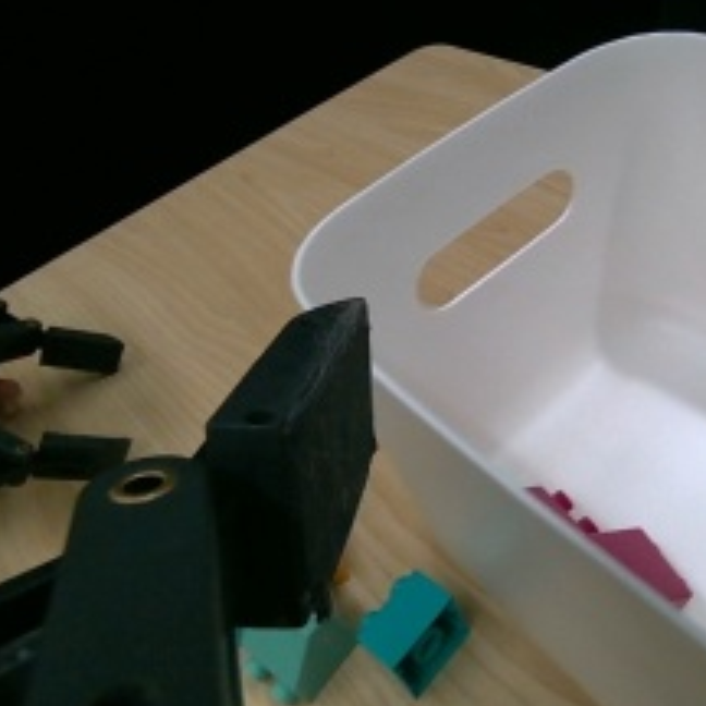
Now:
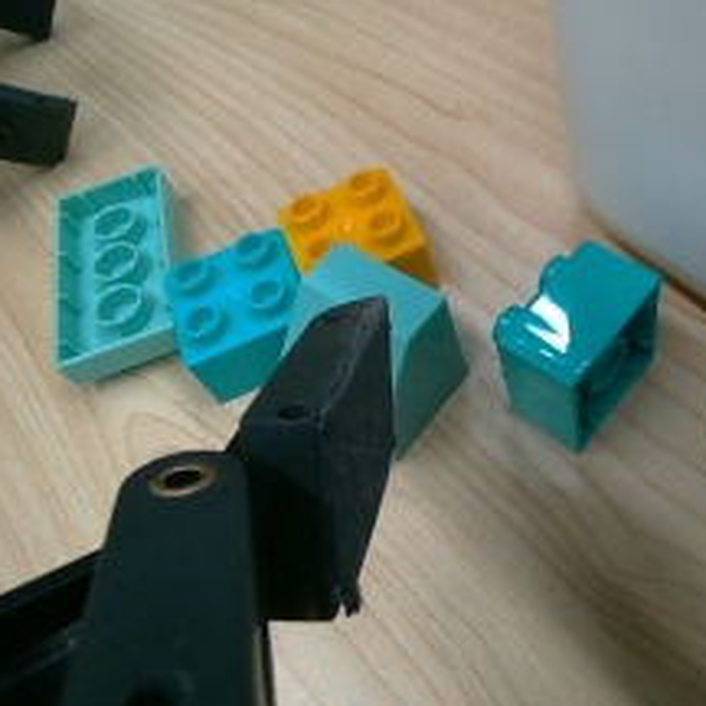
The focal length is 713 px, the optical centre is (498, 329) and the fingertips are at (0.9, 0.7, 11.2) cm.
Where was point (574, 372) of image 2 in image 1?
[399, 653]
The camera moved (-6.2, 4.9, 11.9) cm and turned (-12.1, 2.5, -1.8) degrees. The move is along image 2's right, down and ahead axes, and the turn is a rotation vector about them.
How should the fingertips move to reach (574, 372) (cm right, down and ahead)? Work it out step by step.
In image 1: (399, 653)
Lens distortion: small
With the camera's turn undone = (399, 653) rotated by (12.1, -2.5, 1.8) degrees = (368, 483)
Parallax in x = 368 - 574 = -206 px
Pixels from centre = 368 - 498 = -130 px
Depth = (focal length · move right - pixels from centre · move ahead) / parallax = (713 · (-6.2) - (-130) · 11.9) / (-206) = (-4420.6 - (-1547)) / (-206) = -2873.6 / (-206) = 13.9 cm
Right of the camera = (x - centre x) · depth / focal length = (574 - 498) · 13.9 / 713 = 1.5 cm
Down from the camera = (y - centre y) · depth / focal length = (372 - 329) · 13.9 / 713 = 0.8 cm
Offset = (right, down, depth) - fingertips = (1.5, 0.8, 13.9) - (0.9, 0.7, 11.2) = (0.6, 0.1, 2.7) cm
Would closing now pinch that exact spot? no
